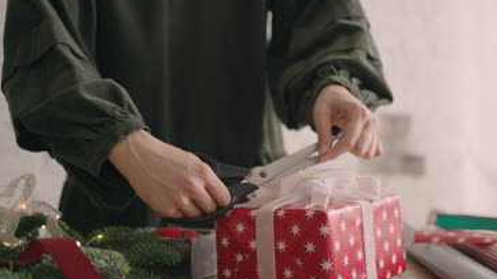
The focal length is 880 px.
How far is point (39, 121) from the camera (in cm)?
87.2
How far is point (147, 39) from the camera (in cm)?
111.6
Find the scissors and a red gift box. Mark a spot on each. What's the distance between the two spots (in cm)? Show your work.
Scissors: at (243, 182), depth ≈ 89.5 cm
Red gift box: at (310, 250), depth ≈ 83.0 cm
Offset across the image ≈ 9.0 cm
Depth offset = 89.5 - 83.0 = 6.5 cm
Distance = √(offset across the image² + depth offset²) = √(9.0² + 6.5²) = 11.1 cm
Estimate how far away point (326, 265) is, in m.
0.83
